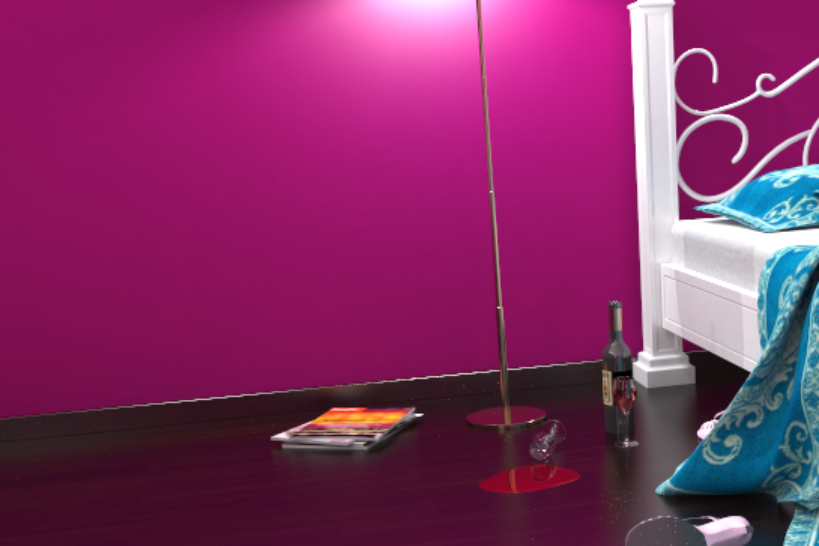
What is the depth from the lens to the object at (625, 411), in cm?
301.6
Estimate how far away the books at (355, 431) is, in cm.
328.5
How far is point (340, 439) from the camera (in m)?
3.276
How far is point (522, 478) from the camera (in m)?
2.799
